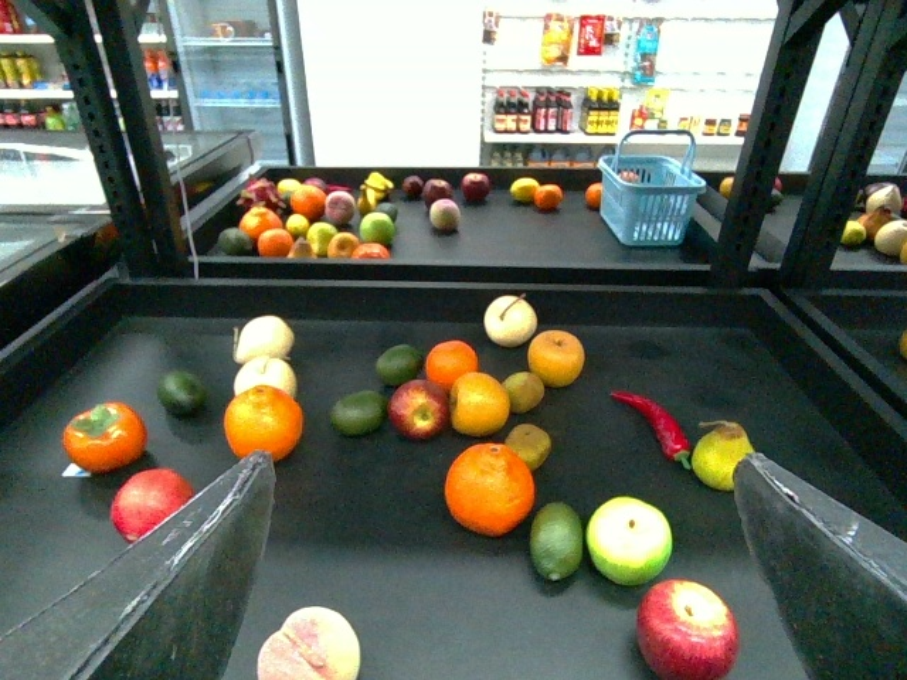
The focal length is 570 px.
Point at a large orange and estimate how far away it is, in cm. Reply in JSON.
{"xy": [489, 489], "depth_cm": 58.7}
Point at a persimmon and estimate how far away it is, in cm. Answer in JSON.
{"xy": [104, 435], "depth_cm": 66.4}
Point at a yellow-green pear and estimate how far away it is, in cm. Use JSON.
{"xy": [722, 454], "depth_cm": 64.7}
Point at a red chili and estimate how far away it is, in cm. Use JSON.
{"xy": [668, 428], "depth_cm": 73.2}
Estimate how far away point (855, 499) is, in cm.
65.6
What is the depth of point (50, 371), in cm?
85.8
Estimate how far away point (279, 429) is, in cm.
68.6
